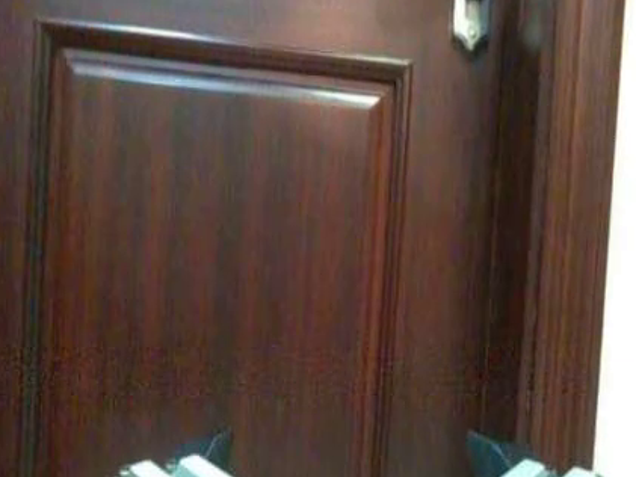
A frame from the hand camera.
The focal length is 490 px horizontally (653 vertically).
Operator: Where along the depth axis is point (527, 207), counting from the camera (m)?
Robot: I'd estimate 0.533 m.
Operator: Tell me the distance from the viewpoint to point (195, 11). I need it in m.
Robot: Approximately 0.610 m.
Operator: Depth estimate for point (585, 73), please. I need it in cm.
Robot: Point (585, 73) sits about 50.8 cm away.
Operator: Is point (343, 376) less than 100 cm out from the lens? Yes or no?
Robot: Yes.
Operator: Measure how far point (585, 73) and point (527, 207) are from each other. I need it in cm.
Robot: approx 11.5 cm
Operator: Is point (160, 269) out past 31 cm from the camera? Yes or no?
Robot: Yes.
